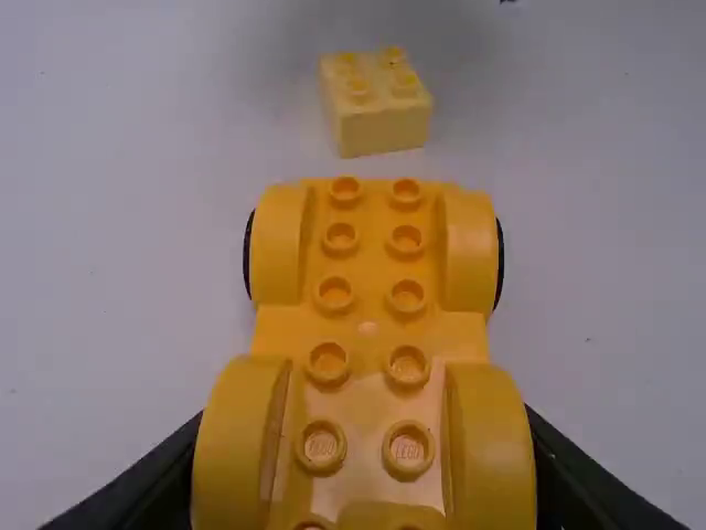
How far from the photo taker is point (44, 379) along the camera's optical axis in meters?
0.106

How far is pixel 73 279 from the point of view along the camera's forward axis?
0.121 metres

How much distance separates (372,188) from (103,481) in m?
0.093

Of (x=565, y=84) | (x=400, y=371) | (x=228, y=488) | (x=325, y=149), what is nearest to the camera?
(x=228, y=488)

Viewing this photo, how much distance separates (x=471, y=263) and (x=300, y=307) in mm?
39

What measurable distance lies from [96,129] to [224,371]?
126mm

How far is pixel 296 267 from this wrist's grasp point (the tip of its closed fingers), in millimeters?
38

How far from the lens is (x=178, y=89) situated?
0.562 feet

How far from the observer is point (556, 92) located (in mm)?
181

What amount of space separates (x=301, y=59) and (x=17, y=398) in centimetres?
15.9

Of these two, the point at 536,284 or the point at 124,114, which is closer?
the point at 536,284

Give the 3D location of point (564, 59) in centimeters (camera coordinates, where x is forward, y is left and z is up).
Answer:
(19.6, -9.3, 9.6)

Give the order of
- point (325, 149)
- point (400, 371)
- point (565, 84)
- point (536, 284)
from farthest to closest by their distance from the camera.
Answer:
point (565, 84) > point (325, 149) > point (536, 284) > point (400, 371)

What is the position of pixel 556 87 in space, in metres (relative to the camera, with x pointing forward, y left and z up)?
(0.183, -0.083, 0.078)

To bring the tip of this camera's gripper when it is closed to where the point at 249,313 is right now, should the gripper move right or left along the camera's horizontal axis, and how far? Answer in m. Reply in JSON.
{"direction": "left", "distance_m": 0.031}

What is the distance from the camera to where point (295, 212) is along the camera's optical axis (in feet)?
0.324

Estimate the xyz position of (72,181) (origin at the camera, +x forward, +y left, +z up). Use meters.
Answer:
(0.142, 0.097, 0.029)

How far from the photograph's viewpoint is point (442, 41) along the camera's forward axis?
0.199 meters

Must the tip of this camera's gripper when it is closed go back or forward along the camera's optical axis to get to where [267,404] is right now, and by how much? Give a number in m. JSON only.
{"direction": "back", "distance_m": 0.022}

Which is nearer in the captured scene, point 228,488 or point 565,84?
point 228,488

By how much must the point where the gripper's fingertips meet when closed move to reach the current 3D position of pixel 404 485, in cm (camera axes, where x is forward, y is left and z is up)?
(-1.9, -0.7, -0.4)

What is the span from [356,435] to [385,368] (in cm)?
1.4

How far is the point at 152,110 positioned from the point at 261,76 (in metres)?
0.046

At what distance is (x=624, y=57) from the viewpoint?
19.9 centimetres

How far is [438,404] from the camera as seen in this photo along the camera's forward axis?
8.4cm

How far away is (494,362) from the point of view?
0.371 feet
